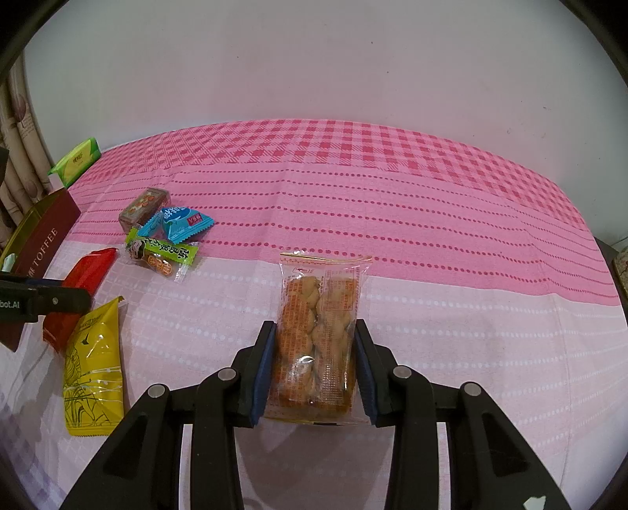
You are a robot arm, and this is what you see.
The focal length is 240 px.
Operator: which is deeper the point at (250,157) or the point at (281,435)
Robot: I'd go with the point at (250,157).
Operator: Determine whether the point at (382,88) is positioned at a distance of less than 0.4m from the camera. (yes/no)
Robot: yes
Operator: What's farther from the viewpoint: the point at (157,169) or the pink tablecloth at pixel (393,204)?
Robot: Farther: the point at (157,169)
